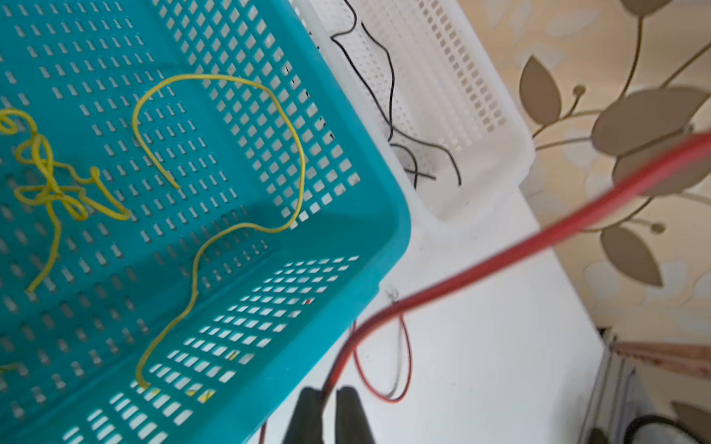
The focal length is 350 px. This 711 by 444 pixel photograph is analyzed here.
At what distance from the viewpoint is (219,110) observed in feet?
0.878

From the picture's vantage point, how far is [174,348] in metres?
0.196

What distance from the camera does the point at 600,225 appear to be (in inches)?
24.12

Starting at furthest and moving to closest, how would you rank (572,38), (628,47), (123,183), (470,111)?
(572,38) → (628,47) → (470,111) → (123,183)

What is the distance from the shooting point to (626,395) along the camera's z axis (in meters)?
0.586

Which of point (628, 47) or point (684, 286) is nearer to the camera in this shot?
point (628, 47)

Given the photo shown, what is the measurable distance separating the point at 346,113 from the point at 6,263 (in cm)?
20.8

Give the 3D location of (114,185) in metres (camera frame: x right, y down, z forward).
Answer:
(-0.159, -0.022, 0.215)

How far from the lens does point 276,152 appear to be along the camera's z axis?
0.841ft

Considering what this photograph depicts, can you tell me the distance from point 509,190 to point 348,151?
0.184 m

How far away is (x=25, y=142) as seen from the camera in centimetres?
19.1

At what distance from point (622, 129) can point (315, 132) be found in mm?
544

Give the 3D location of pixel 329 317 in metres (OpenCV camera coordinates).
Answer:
(-0.013, 0.043, 0.168)

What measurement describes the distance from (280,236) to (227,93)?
0.371ft

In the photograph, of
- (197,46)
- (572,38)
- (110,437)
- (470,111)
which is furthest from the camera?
(572,38)

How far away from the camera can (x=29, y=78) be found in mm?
203

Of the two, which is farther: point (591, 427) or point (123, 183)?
point (591, 427)

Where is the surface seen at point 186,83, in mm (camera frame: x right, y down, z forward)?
(-139, -106, 269)

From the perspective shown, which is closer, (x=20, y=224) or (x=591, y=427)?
(x=20, y=224)

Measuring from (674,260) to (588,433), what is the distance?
29.0cm

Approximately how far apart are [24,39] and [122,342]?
0.646ft

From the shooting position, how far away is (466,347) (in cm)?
38.6

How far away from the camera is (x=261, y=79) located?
0.241 meters
